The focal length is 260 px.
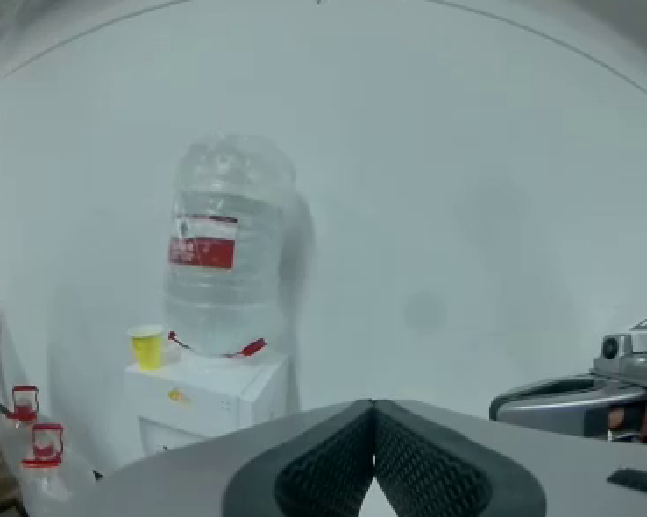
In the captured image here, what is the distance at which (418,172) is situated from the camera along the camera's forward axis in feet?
2.355

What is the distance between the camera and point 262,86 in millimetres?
788

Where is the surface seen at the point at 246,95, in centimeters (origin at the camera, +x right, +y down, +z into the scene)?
(-26.2, -52.8, 79.3)

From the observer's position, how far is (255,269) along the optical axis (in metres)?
0.558

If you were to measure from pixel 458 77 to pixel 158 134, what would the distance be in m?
1.026

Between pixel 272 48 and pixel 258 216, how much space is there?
684 mm

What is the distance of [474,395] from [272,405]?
592 mm

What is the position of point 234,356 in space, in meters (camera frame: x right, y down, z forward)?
(-0.202, 0.214, 0.560)

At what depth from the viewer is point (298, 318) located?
0.737m

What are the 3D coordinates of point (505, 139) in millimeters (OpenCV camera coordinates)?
(570, -397, 690)

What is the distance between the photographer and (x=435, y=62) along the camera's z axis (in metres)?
0.728

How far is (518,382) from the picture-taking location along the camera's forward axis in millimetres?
648

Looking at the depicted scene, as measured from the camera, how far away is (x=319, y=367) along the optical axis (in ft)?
2.374

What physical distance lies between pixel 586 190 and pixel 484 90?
50.6 centimetres

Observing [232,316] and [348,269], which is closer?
[232,316]

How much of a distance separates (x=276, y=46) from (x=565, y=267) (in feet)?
4.040

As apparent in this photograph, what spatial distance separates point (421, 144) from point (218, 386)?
80.3cm

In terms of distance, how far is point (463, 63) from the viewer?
716 mm

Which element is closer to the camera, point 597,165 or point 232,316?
point 232,316

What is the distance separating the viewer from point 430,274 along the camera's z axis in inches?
27.54
